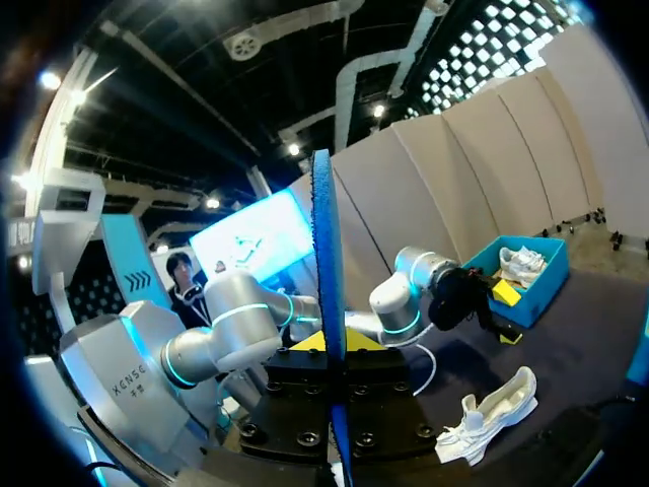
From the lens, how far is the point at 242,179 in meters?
4.679

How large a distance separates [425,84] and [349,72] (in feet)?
6.143

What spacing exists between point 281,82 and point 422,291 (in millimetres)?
4390

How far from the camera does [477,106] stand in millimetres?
1565

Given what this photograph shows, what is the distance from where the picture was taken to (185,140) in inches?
116.29

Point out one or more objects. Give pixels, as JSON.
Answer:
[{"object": "shoe", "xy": [487, 411]}, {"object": "insole", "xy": [330, 255]}]

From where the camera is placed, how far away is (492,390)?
340 mm

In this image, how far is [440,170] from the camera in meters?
1.807

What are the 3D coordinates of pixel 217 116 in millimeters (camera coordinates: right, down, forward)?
(-2315, -2539, 2987)

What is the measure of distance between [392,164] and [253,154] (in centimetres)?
412.9

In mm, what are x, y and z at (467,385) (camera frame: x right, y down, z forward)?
(345, 363, 409)

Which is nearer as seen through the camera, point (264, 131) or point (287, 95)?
point (287, 95)

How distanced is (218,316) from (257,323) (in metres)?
0.075

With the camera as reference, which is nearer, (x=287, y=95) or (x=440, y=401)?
(x=440, y=401)

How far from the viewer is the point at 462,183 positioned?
6.162 feet

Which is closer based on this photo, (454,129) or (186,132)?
(454,129)

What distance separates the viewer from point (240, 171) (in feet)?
15.218

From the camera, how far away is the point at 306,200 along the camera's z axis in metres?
2.057
